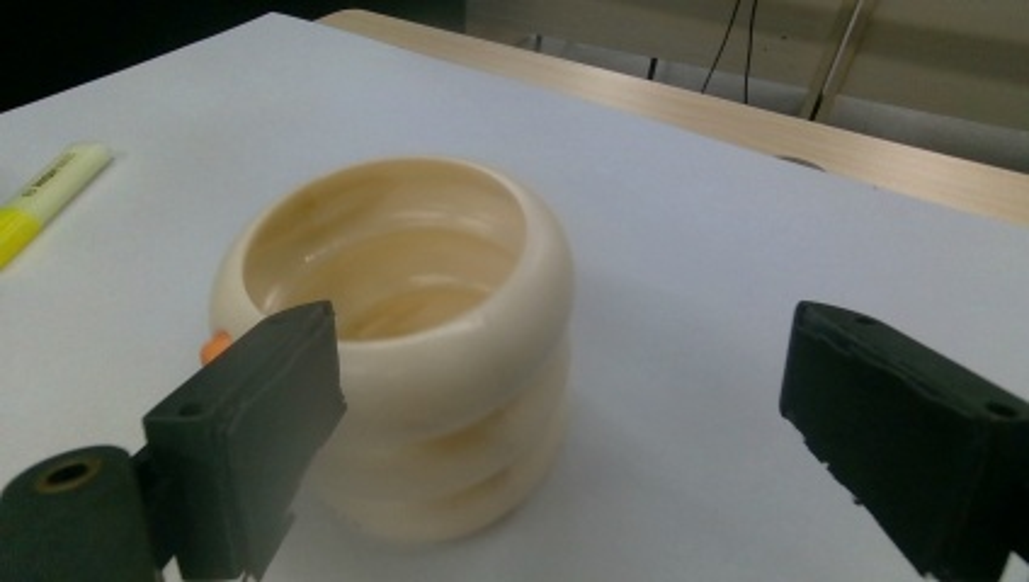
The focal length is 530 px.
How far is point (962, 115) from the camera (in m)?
1.192
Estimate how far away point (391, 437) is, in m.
0.128
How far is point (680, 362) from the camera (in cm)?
23.1
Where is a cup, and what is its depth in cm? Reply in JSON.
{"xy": [401, 338], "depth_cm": 12.1}
